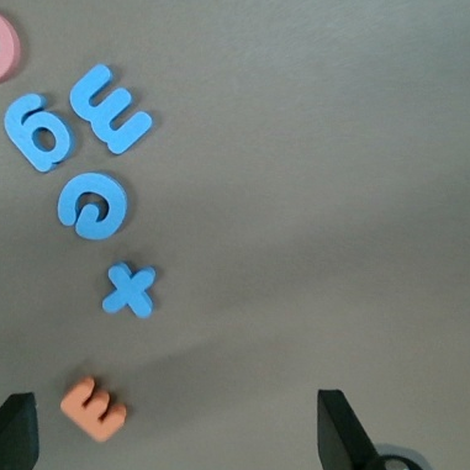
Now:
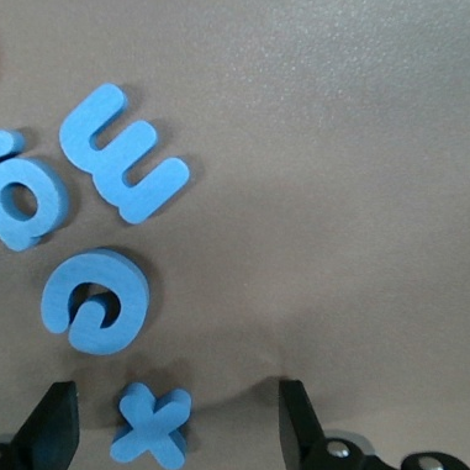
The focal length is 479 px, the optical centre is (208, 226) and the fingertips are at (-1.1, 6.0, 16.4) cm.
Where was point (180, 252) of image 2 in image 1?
[147, 173]
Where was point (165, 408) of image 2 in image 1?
[138, 274]
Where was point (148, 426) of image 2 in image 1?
[127, 287]
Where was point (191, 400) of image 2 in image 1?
[155, 270]
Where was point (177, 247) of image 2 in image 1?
[144, 170]
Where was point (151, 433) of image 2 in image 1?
[128, 292]
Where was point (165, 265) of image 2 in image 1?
[138, 182]
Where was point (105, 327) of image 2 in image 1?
[99, 221]
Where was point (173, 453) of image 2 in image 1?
[143, 304]
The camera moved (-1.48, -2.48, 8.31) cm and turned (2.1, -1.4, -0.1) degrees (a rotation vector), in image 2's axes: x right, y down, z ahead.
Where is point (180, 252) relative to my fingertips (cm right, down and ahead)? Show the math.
Match in image 1: (147, 173)
Lens distortion: small
With the camera's turn undone = (147, 173) rotated by (-2.1, 1.4, 0.1) degrees = (159, 191)
Disparity in y = 191 - 252 = -61 px
Pixels from centre = 191 - 226 = -35 px
Depth = (focal length × move down - pixels from centre × move ahead) / disparity = (479 × (-2.48) - (-35) × 8.31) / (-61) = (-1187.92 - (-290.85)) / (-61) = -897.07 / (-61) = 14.7 cm
Right of the camera = (x - centre x) × depth / focal length = (180 - 208) × 14.7 / 479 = -0.9 cm
Down from the camera = (y - centre y) × depth / focal length = (252 - 226) × 14.7 / 479 = 0.8 cm
Offset = (right, down, depth) - fingertips = (-0.9, 0.8, 14.7) - (-1.1, 6.0, 16.4) = (0.2, -5.2, -1.7) cm
Would the fingertips close on that exact spot? no
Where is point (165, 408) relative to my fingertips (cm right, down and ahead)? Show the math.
Match in image 1: (138, 274)
Lens distortion: small
With the camera's turn undone = (138, 274) rotated by (-2.1, 1.4, 0.1) degrees = (150, 292)
Disparity in y = 292 - 408 = -116 px
Pixels from centre = 292 - 226 = 66 px
Depth = (focal length × move down - pixels from centre × move ahead) / disparity = (479 × (-2.48) - 66 × 8.31) / (-116) = (-1187.92 - 548.46) / (-116) = -1736.38 / (-116) = 15.0 cm
Right of the camera = (x - centre x) × depth / focal length = (165 - 208) × 15.0 / 479 = -1.3 cm
Down from the camera = (y - centre y) × depth / focal length = (408 - 226) × 15.0 / 479 = 5.7 cm
Offset = (right, down, depth) - fingertips = (-1.3, 5.7, 15.0) - (-1.1, 6.0, 16.4) = (-0.2, -0.3, -1.4) cm
Would the fingertips close on that exact spot? yes
